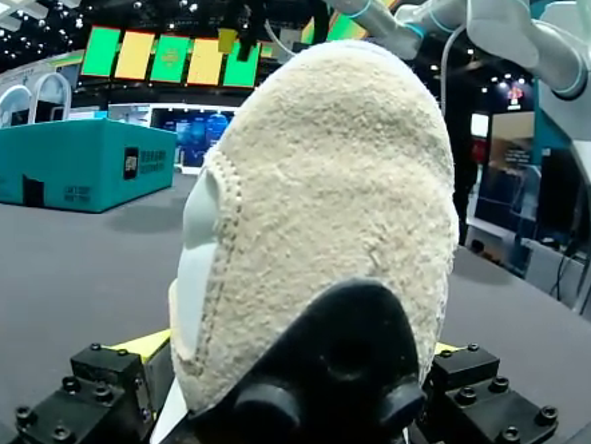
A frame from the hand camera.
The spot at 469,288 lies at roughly 258 mm from the camera.
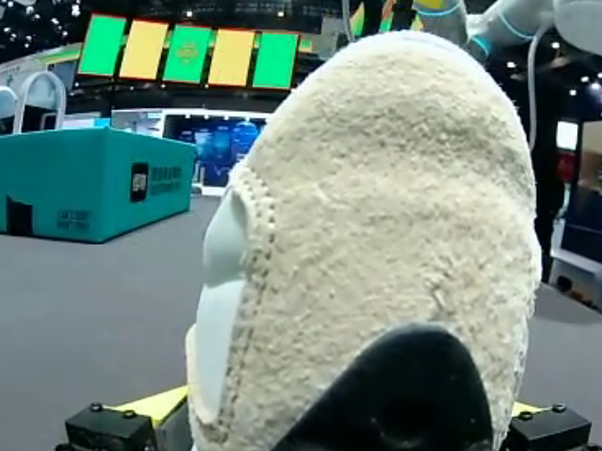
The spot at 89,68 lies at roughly 5019 mm from the camera.
